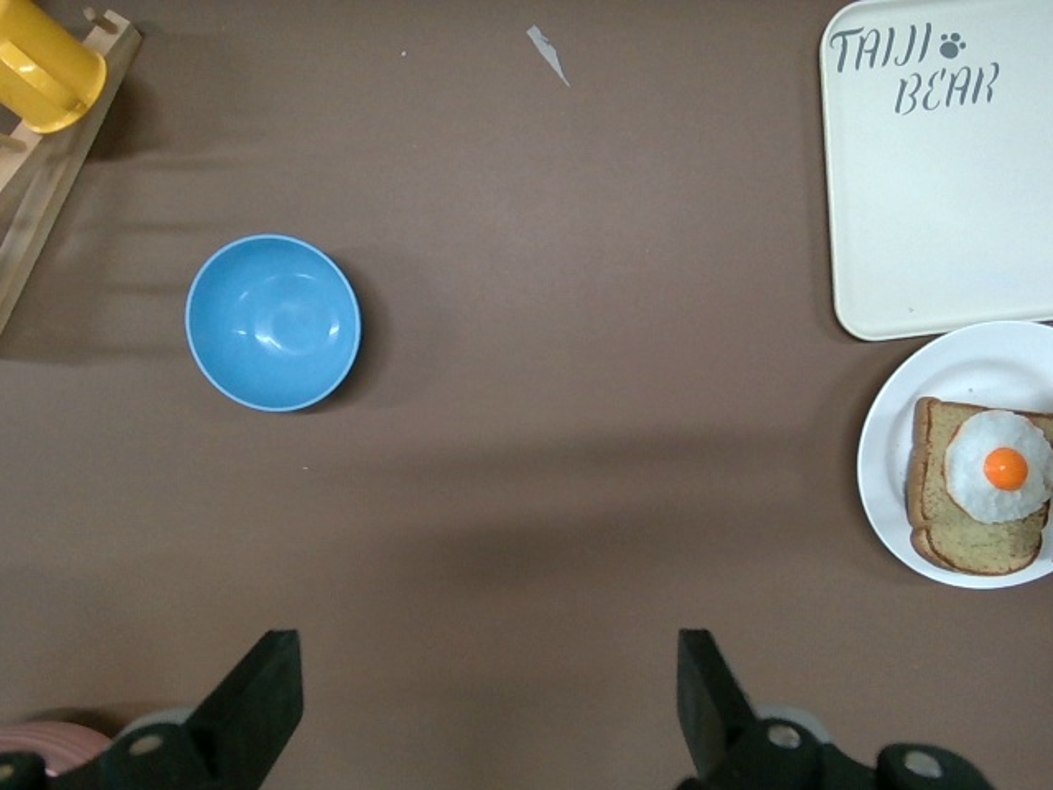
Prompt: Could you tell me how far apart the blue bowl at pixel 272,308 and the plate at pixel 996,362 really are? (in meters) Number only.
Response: 0.592

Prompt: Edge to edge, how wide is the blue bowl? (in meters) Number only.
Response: 0.130

